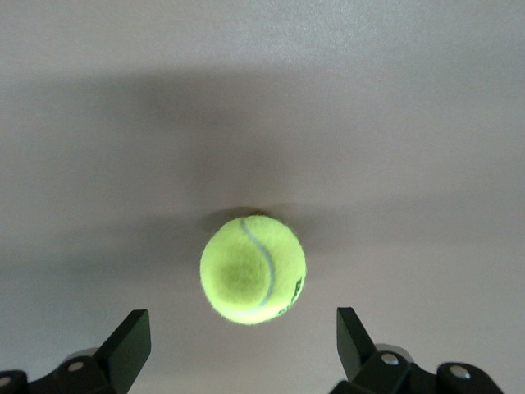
**gripper aperture needed for the yellow-green tennis ball at column 252, row 260?
1. 0.174m
2. 0.038m
3. 0.064m
4. 0.105m**
3. 0.064m

**What's the depth of the yellow-green tennis ball at column 252, row 260 in this frame?
1. 1.092m
2. 0.328m
3. 0.599m
4. 0.180m**
4. 0.180m

